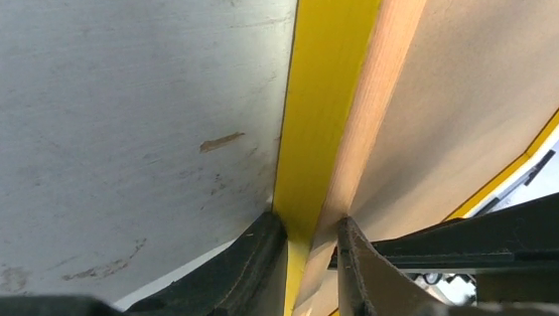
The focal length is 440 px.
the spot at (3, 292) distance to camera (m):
0.092
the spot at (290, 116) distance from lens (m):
0.114
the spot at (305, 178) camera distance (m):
0.126
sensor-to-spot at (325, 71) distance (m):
0.098
